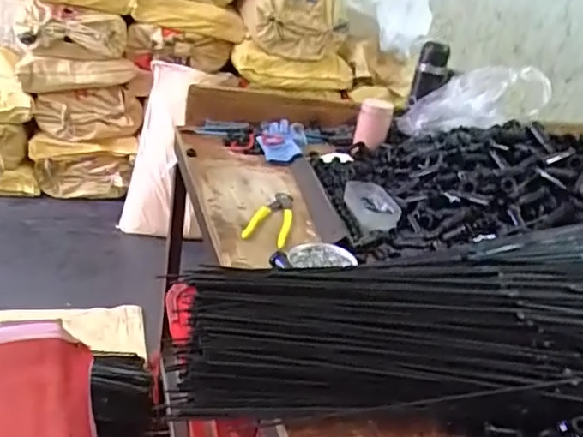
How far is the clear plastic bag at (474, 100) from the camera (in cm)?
115.7
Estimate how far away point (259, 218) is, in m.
0.88
